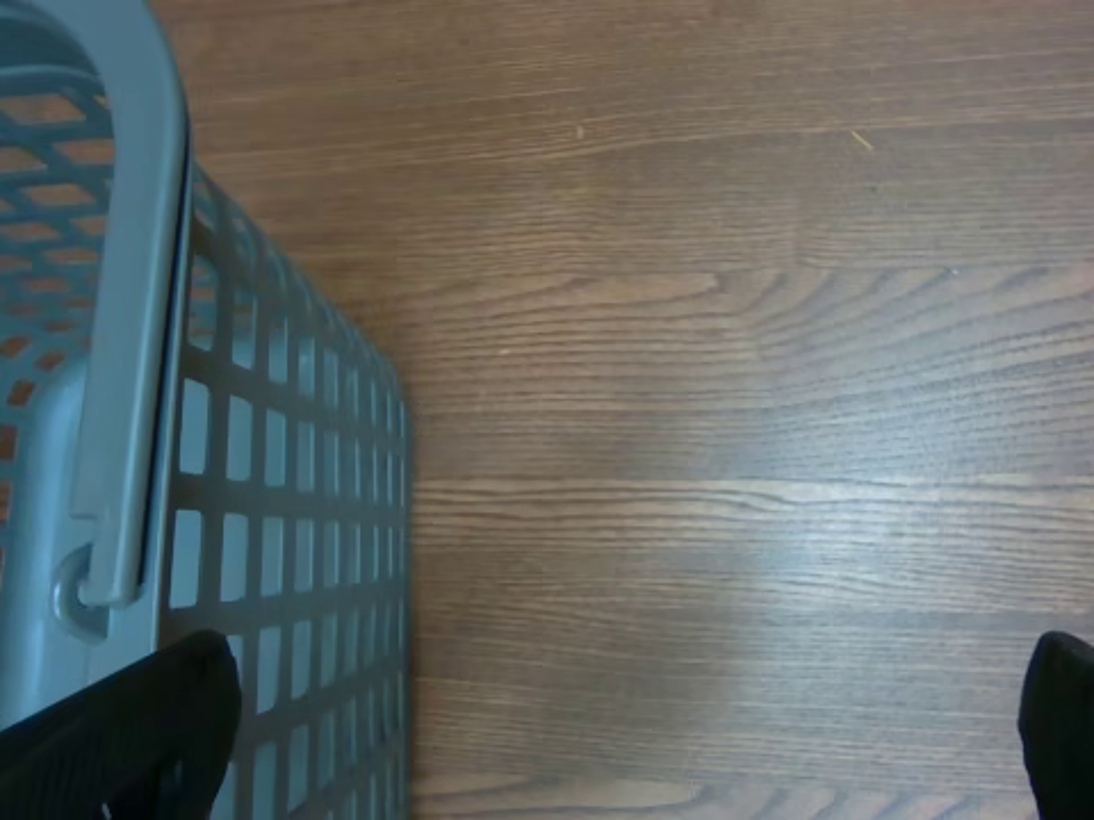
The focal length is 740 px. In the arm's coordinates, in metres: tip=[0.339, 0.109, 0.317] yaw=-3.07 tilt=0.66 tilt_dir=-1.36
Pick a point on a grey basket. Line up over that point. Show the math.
Grey basket: pixel (147, 417)
Going straight down, the gripper lands at: (679, 590)
Offset right in the picture ~ -0.106 m
Offset up in the picture ~ 0.044 m
Picture right, in the arm's axes = (cos(yaw), sin(yaw)) = (cos(-3.07), sin(-3.07)) = (-0.997, -0.072)
Picture up, in the arm's axes = (-sin(yaw), cos(yaw)) = (0.072, -0.997)
Move = offset right * picture right + offset up * picture up = -0.106 * (-0.997, -0.072) + 0.044 * (0.072, -0.997) = (0.109, -0.036) m
Target = tip + move = (0.339, 0.109) + (0.109, -0.036) = (0.448, 0.073) m
Distance to move = sqrt(0.109**2 + (-0.036)**2) = 0.115 m
Lined up to begin with (within 0.02 m)? 0.115 >= 0.02, so no
